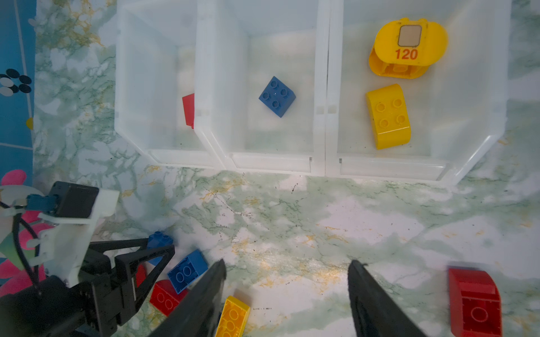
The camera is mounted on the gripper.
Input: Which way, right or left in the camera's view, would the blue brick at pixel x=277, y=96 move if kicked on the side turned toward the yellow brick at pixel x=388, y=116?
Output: Left.
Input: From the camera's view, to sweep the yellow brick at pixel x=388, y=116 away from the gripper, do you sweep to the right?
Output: Yes.
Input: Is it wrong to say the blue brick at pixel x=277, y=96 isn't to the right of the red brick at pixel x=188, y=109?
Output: Yes.
